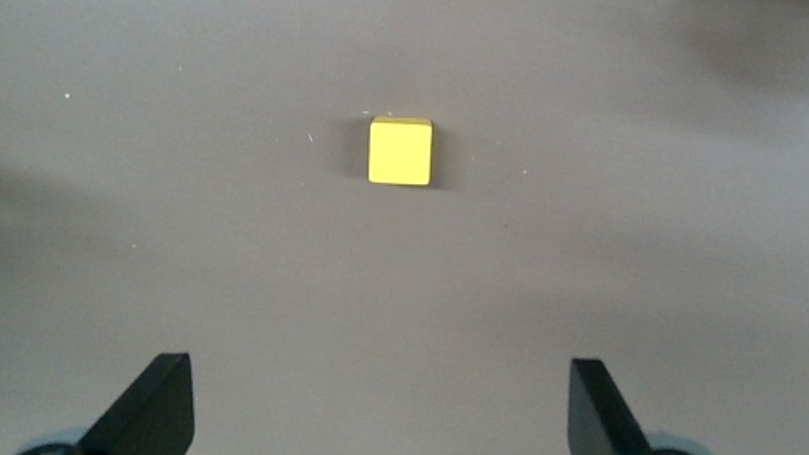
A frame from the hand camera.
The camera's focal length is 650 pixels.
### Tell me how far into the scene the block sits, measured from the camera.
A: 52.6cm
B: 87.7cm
A: 52.6cm

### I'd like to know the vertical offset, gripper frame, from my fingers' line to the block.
Up 0.7cm

